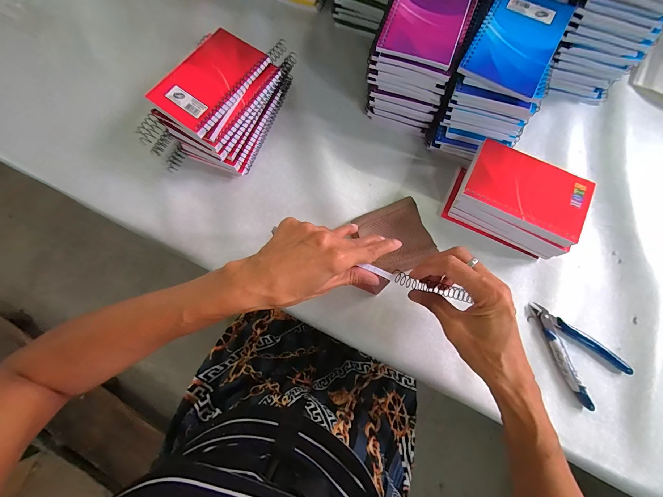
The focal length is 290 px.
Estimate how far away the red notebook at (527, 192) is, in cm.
32.7
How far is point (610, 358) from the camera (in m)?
0.324
